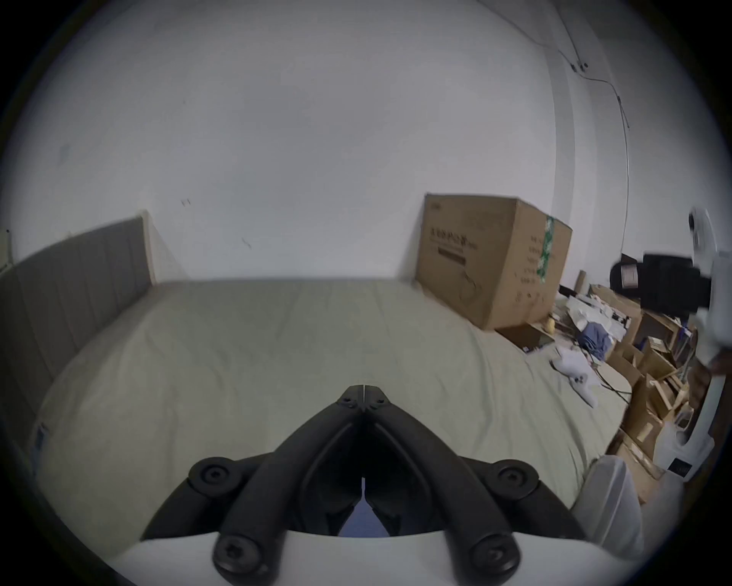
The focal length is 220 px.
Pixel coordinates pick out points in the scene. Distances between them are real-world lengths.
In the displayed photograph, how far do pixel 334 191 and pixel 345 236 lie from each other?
0.24m

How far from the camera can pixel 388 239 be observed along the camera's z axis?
1.14 metres

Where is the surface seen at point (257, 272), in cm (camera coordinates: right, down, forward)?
(-54.5, -10.8, 99.9)

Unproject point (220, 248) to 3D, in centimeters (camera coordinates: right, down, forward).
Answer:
(-71.3, -22.5, 89.5)

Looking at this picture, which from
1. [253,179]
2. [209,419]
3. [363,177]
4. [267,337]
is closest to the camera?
[209,419]

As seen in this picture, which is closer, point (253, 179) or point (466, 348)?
point (466, 348)

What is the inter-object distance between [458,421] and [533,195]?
73.13 inches

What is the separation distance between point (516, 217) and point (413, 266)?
711 mm

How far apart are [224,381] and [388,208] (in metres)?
1.03

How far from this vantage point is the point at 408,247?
1.20m

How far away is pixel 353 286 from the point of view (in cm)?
100.7

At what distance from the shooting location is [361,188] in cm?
99.5

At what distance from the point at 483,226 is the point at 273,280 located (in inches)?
37.28

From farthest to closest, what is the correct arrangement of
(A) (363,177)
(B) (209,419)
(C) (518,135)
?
(C) (518,135) > (A) (363,177) > (B) (209,419)

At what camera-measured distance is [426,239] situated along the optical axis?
1.14 metres

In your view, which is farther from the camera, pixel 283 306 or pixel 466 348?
pixel 283 306

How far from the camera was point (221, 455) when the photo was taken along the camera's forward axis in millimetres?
233

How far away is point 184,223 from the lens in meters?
0.78

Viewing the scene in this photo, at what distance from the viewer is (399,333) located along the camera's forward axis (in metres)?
0.67

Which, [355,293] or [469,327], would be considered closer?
[469,327]

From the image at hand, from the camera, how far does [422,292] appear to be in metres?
1.06

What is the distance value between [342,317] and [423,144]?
1.01 meters

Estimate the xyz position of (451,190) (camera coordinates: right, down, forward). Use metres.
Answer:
(0.502, -0.612, 1.124)
